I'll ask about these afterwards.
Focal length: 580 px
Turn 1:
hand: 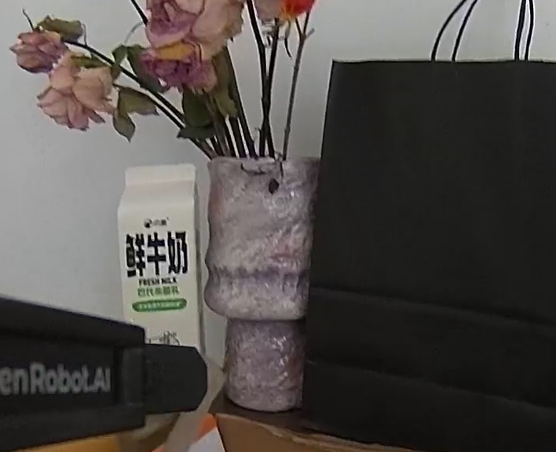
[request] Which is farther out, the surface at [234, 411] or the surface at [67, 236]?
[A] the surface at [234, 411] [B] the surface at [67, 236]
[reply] [B]
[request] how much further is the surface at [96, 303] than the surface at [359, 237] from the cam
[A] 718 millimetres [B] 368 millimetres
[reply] [B]
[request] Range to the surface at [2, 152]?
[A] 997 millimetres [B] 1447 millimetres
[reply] [A]
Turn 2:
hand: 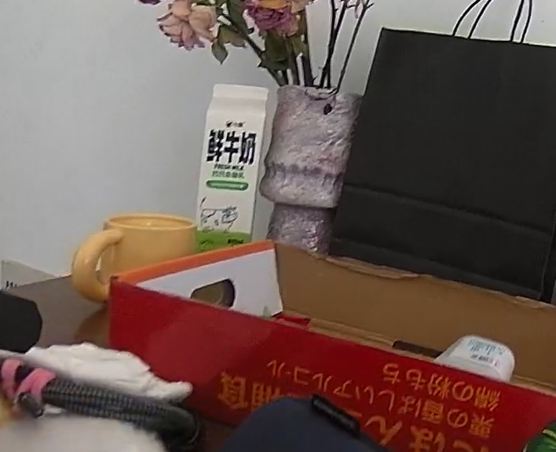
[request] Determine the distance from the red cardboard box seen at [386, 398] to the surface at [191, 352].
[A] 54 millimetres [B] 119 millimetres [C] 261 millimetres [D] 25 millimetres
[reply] [B]
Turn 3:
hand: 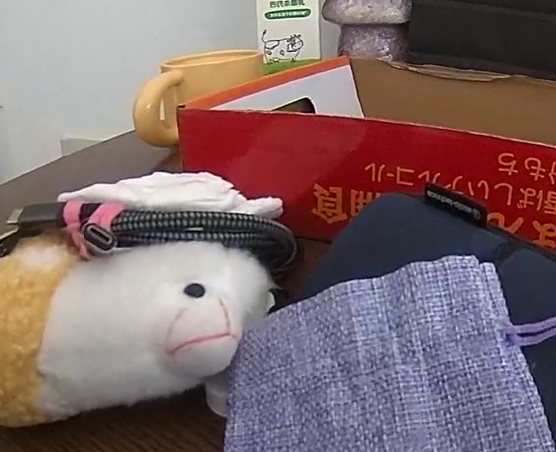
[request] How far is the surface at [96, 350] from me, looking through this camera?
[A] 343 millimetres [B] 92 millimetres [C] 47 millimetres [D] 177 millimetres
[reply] [D]
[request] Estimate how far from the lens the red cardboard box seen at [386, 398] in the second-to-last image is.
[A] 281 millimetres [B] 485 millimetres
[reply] [A]
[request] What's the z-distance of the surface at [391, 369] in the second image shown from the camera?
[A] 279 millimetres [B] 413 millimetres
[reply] [A]
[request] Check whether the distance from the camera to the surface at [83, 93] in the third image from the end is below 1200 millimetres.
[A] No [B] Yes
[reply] [B]
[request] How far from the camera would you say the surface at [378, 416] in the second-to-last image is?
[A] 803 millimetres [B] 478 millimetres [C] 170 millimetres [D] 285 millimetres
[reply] [D]
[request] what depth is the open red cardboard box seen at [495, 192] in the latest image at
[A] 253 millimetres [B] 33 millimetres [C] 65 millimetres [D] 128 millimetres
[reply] [A]
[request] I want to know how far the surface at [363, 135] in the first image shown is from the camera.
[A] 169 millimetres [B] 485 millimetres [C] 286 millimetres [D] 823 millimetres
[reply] [B]
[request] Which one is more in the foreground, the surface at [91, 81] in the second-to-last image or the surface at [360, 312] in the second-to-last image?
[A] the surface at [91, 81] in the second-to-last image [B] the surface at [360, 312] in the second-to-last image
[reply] [B]
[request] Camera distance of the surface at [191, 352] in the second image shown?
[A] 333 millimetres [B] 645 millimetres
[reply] [A]
